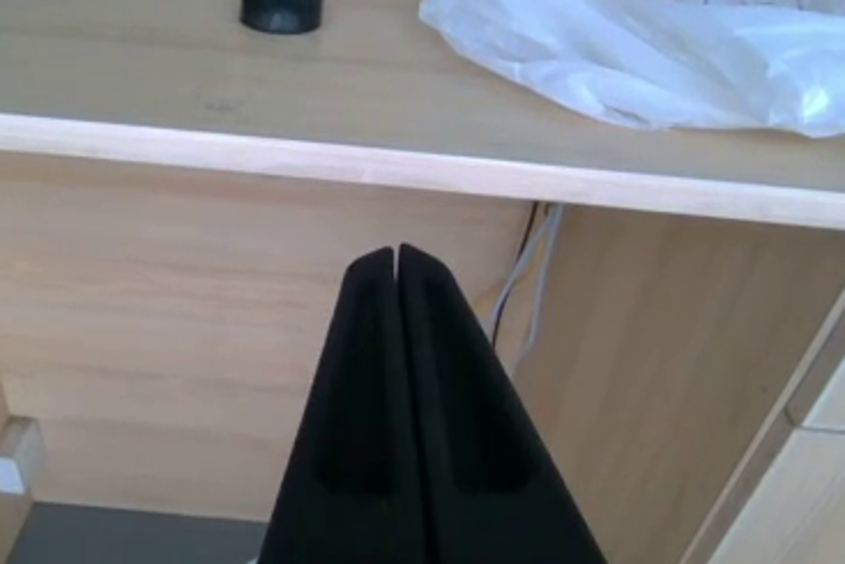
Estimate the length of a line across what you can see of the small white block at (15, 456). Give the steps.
Physical size ~ 12.2 cm
Opposite edges: (1, 494), (29, 419)
Size in pixels = sqrt((29 - 1)**2 + (494 - 419)**2) = 80 px
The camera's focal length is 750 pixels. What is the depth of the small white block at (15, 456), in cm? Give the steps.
Depth = focal length * physical size / size in pixels = 750 * 12.2 / 80 = 114.4 cm
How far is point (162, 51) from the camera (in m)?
0.427
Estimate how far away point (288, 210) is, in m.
0.904
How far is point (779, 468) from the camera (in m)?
0.440
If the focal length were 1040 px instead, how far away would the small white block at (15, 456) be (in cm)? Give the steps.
Depth = focal length * physical size / size in pixels = 1040 * 12.2 / 80 = 158.6 cm
